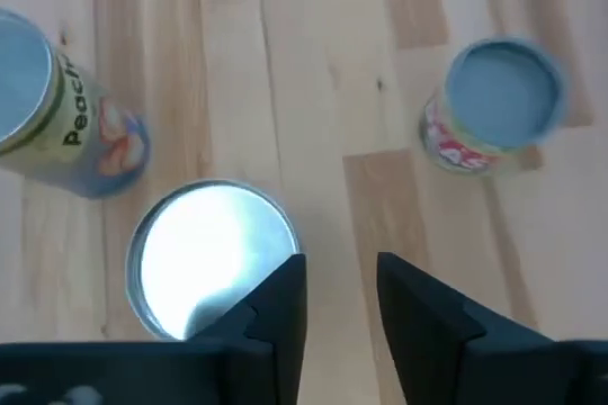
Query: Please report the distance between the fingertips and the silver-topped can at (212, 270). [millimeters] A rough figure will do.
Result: 57 mm.
